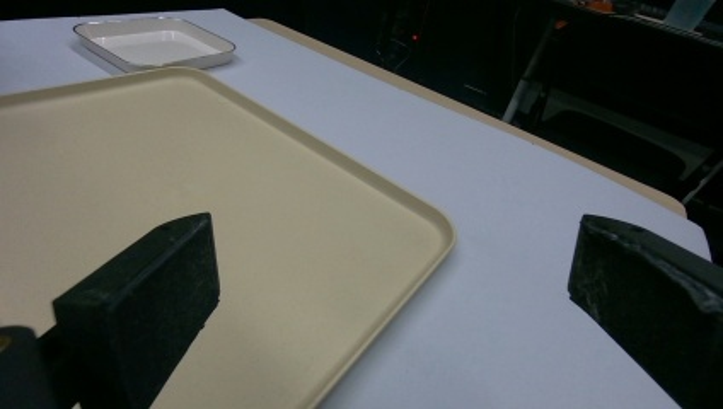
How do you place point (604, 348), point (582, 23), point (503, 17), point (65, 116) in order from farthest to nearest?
point (503, 17) → point (582, 23) → point (65, 116) → point (604, 348)

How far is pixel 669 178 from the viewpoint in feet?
3.322

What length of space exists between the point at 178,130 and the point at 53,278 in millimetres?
179

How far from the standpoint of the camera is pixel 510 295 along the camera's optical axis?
267mm

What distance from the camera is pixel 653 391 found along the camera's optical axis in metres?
0.226

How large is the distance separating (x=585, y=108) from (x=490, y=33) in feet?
2.464

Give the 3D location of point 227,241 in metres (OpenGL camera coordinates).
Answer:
(-0.092, -0.026, -0.256)

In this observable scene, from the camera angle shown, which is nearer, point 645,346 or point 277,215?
point 645,346

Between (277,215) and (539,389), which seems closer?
(539,389)

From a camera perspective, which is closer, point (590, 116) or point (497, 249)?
point (497, 249)

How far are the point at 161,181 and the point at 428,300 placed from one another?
8.78 inches

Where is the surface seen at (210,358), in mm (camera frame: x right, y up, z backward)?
(-78, -81, -192)

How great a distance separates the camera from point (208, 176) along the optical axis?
0.306 m

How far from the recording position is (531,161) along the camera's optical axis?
17.31 inches

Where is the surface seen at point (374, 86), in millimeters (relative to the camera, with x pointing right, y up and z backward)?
(19, 171, -536)

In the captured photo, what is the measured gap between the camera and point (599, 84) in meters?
1.028

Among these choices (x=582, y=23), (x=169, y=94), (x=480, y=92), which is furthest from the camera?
(x=480, y=92)

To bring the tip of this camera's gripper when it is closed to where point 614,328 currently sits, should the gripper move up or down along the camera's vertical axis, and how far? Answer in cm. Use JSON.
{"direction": "down", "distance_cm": 1.9}

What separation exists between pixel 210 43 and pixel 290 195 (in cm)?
35.0

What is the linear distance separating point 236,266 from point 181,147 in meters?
0.150

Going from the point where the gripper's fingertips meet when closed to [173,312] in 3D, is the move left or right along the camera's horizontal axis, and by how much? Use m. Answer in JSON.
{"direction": "left", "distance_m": 0.045}

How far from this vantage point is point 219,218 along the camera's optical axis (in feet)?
0.889

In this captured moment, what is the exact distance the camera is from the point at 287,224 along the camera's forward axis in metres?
0.279

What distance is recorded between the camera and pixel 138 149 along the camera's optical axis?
12.45 inches

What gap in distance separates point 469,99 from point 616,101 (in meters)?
0.865

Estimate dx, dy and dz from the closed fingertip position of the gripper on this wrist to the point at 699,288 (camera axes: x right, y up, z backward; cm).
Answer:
(4.5, -0.7, 5.4)

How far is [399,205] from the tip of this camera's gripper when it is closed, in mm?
209
